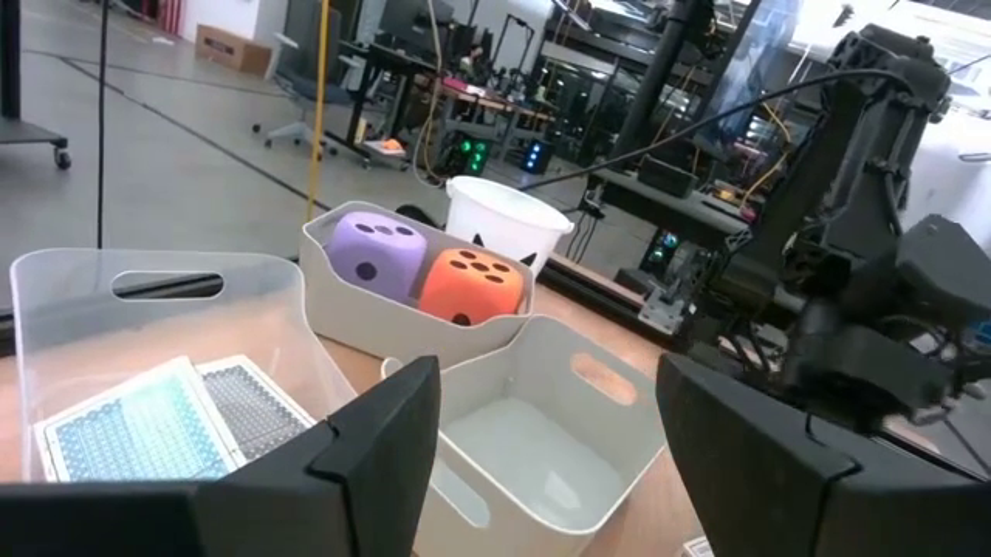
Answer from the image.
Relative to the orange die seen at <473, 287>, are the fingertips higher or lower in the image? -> lower
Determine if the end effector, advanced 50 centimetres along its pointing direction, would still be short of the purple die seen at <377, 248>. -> no
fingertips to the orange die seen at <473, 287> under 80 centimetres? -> yes
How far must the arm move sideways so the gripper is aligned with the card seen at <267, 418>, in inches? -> 5.7 to the left
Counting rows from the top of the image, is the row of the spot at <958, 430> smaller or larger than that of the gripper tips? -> larger
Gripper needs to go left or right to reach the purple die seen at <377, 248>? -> left
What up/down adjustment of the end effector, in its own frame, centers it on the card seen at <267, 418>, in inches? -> 4.5 down
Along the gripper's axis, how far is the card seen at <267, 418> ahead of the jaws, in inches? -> 5.7
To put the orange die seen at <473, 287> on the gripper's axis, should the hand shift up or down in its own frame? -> down
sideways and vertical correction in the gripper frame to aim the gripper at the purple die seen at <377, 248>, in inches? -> 4.4 to the left, 2.3 down
